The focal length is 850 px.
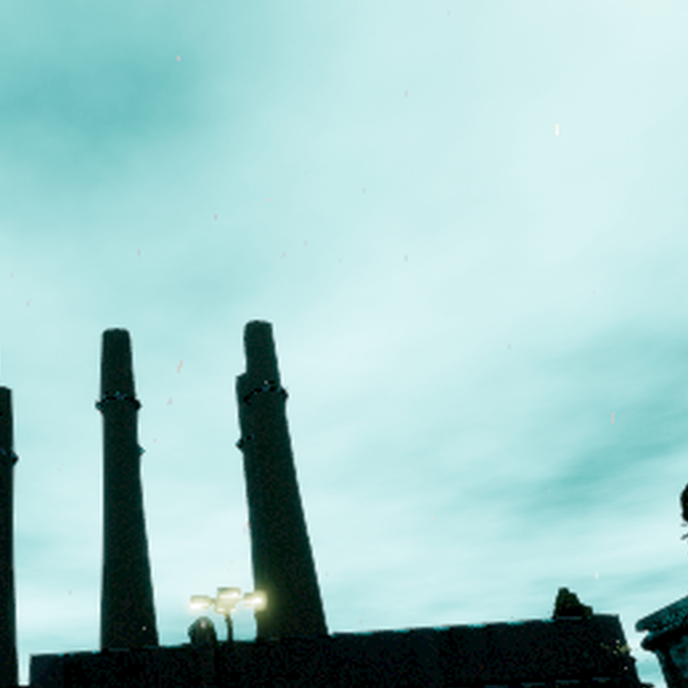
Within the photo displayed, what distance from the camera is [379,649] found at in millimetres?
35791

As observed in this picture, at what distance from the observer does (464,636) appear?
121 feet

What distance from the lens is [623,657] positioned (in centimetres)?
3761

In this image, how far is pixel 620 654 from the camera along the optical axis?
124 feet

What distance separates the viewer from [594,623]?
126 feet
